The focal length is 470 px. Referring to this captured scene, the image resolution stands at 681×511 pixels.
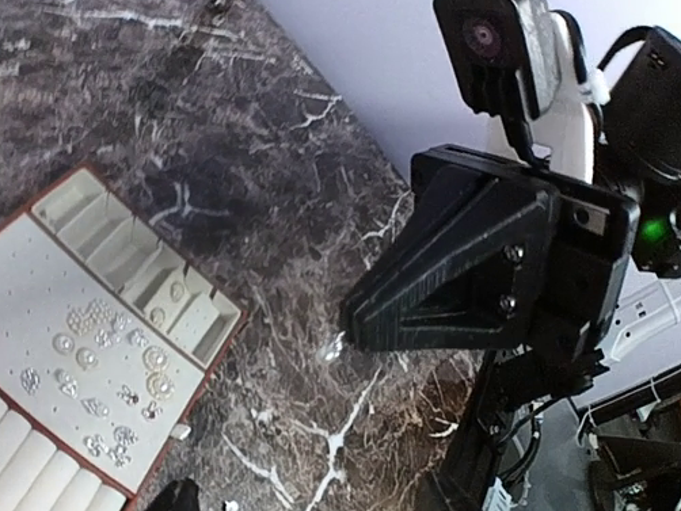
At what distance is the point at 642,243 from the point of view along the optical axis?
0.778 feet

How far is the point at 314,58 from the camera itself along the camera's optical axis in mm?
754

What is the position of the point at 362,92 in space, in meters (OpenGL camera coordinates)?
(0.040, 0.268, -0.739)

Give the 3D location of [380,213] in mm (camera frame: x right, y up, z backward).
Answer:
(50, 52, -577)

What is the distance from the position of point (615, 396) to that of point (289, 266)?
0.666 metres

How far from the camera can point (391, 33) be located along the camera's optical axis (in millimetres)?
683

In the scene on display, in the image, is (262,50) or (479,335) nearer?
(479,335)

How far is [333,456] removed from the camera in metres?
0.335

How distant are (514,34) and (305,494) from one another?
302 mm

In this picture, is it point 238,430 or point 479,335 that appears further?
point 238,430

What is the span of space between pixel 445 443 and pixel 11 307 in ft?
1.322

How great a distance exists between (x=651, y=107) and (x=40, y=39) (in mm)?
445

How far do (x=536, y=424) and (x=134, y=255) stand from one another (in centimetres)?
54.1

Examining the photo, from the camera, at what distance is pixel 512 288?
0.166m

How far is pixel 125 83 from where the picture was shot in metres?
0.371

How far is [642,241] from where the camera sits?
0.778ft

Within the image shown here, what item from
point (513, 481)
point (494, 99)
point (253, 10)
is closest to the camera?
point (494, 99)

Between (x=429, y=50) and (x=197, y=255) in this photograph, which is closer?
(x=197, y=255)

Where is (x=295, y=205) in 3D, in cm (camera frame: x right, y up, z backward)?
(-4.5, 5.0, -45.7)

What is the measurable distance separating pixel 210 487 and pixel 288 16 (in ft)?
2.463

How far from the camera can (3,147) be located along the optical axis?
25.5 cm

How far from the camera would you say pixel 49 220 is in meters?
0.239

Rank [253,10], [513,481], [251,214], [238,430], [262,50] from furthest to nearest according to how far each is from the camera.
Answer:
[253,10] > [262,50] > [513,481] > [251,214] > [238,430]
